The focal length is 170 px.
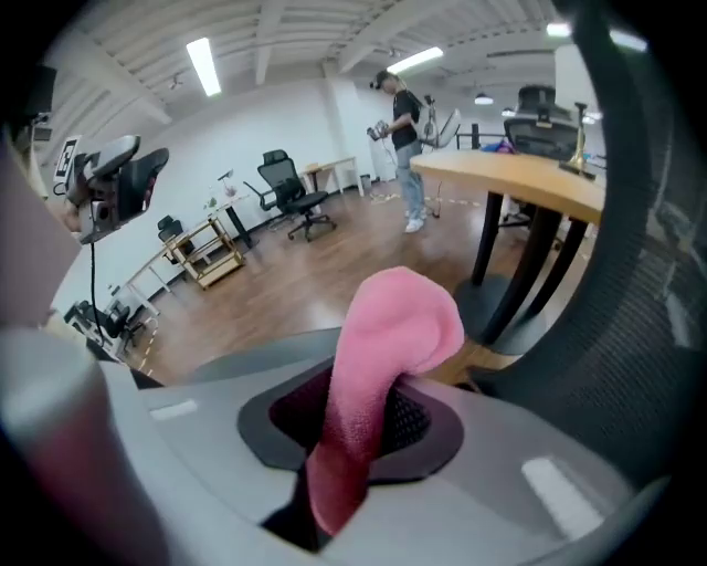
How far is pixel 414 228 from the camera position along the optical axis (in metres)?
1.518

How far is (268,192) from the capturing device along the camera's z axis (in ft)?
8.183

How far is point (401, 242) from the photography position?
1434mm

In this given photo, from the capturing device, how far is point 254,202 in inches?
114.74

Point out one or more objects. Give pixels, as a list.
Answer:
- cloth (387,364)

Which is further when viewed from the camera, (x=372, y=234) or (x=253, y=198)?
(x=253, y=198)

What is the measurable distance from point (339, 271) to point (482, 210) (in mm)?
1780

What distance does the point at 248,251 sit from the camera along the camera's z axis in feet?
7.622

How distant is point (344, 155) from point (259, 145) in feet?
5.710

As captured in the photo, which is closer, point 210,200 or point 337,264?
point 337,264

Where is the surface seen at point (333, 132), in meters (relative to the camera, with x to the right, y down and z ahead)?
(-0.429, -3.073, 2.837)

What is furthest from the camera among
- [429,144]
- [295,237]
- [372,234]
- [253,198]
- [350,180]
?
[350,180]

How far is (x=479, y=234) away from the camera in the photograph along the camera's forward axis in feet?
4.105

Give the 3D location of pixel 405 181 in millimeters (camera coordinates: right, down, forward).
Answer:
(473, -868, 1347)

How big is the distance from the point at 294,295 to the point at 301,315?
23.4 cm

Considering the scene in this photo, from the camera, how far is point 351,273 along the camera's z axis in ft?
4.189

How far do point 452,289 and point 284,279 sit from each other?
134.5 cm

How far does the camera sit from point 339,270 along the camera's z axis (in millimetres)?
1350
